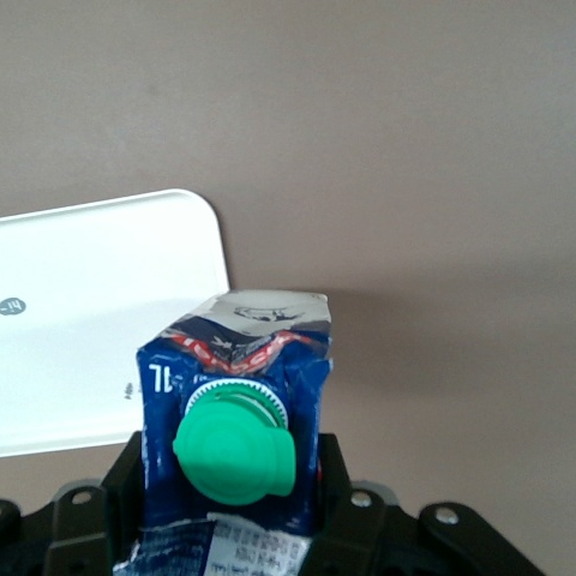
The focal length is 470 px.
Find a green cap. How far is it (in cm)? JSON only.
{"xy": [235, 454], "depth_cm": 12.1}
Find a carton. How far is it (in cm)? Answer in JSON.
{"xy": [238, 420], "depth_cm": 12.0}
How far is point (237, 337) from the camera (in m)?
0.15
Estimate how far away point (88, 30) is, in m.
0.37
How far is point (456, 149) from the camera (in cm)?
38.0
